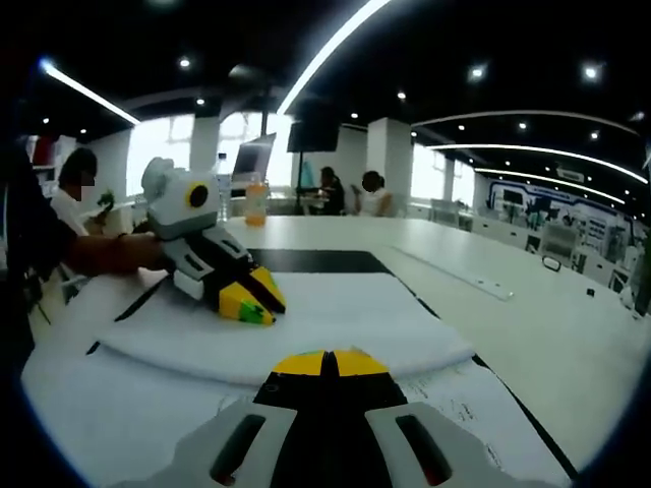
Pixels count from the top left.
what is distance of the surface at (368, 311) to the camera
(in inches)
Answer:
7.9 inches
If you measured straight from the surface at (273, 231) to the surface at (270, 224) with a ruler, what would you get? (in inches)
Answer:
4.1 inches
For the surface at (245, 134) and the surface at (273, 231), which is farther from the camera?
Answer:
the surface at (245, 134)
